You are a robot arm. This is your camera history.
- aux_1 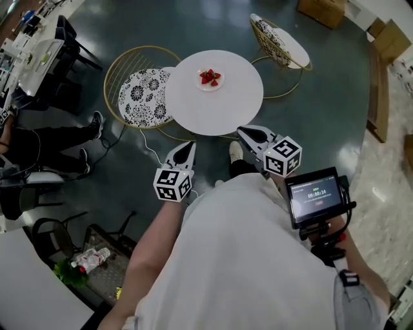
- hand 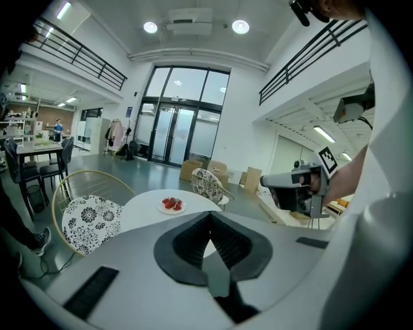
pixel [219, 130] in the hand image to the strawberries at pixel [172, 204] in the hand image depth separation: 2.98 m
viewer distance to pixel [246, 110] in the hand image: 3.26 m
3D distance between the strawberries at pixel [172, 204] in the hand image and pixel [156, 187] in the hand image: 1.95 m
